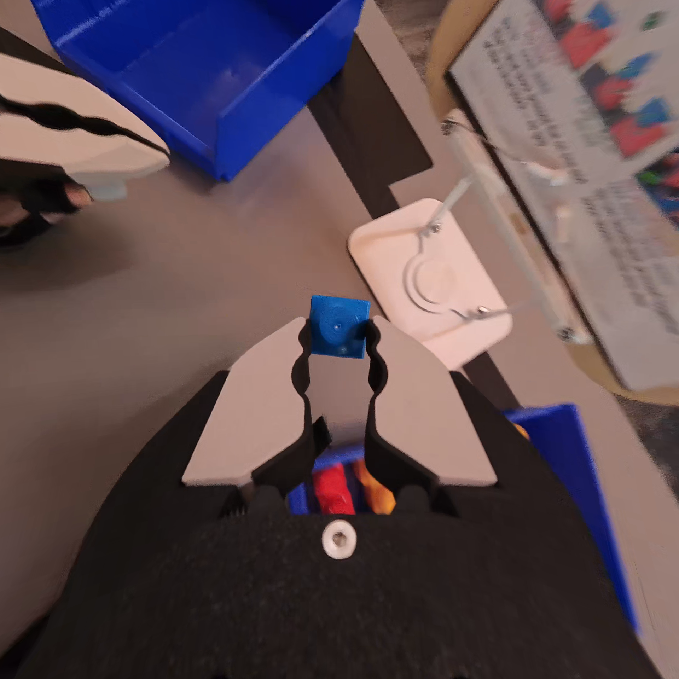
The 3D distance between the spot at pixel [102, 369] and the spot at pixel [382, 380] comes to 33.2 centimeters.
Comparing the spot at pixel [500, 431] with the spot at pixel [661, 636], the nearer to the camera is the spot at pixel [500, 431].
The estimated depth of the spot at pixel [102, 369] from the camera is 29.8 centimeters.
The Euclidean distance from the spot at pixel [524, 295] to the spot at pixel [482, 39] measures 31.4 centimeters.
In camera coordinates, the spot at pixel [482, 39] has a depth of 20.5 centimeters.
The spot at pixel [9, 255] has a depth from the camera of 29.8 centimeters.
